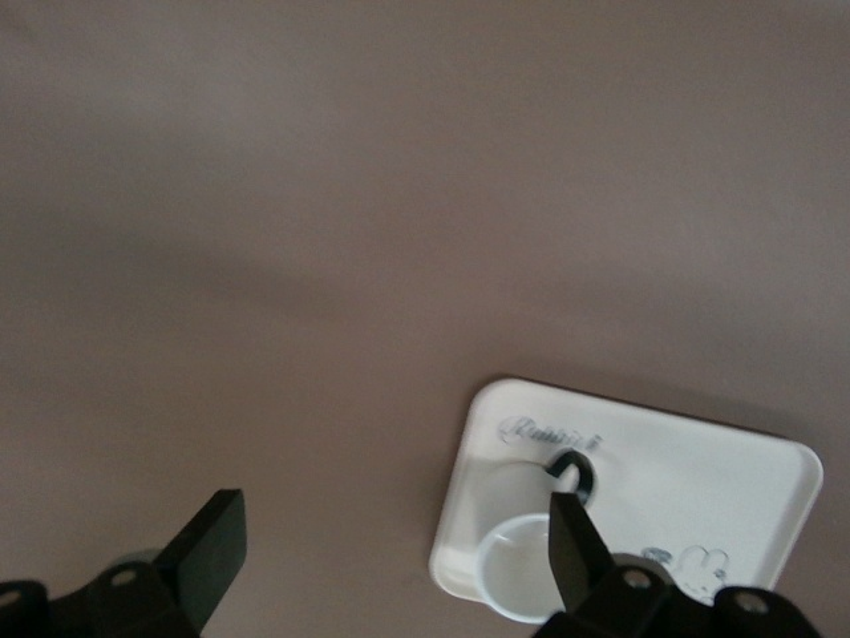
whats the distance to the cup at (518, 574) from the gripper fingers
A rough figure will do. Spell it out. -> twenty-nine centimetres
